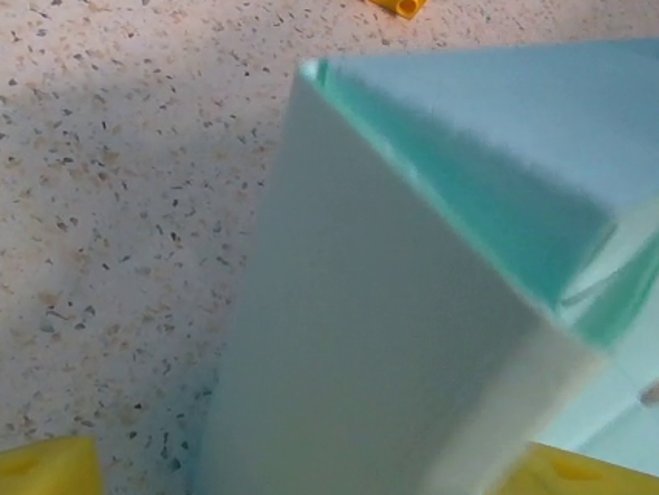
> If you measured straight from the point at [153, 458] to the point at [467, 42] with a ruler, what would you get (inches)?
Just about 9.1in.
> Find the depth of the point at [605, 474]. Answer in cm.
Around 7.9cm.
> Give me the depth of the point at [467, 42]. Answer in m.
Maybe 0.282m.
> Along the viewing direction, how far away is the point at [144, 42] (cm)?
The point at [144, 42] sits about 18.4cm away.
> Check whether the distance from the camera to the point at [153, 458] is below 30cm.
yes
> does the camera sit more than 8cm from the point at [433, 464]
no
